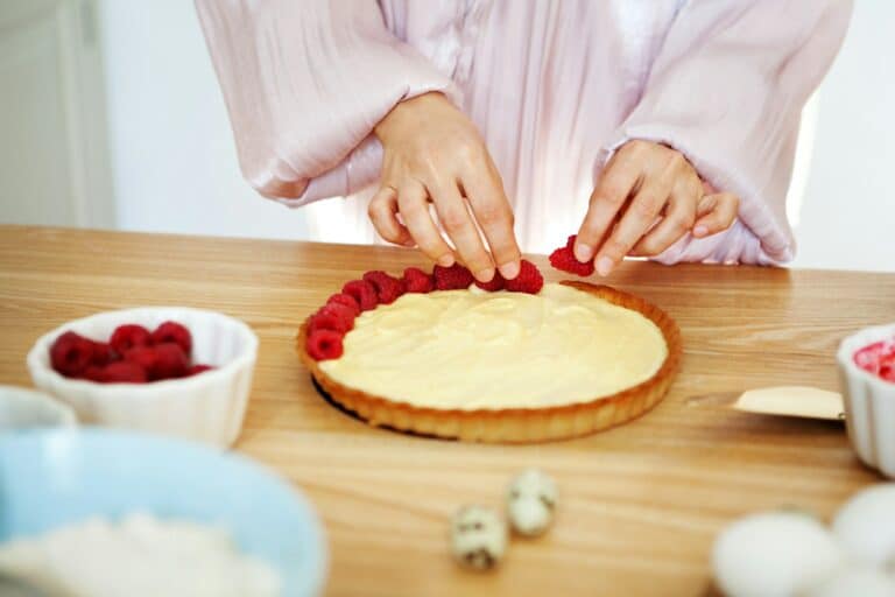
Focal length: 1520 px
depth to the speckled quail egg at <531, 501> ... 0.760 metres
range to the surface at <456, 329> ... 0.971 metres
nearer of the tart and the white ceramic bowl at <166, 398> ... the white ceramic bowl
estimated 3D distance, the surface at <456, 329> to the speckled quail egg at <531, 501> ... 0.229 metres
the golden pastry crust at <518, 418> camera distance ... 0.843 metres
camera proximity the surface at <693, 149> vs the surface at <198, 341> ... the surface at <198, 341>
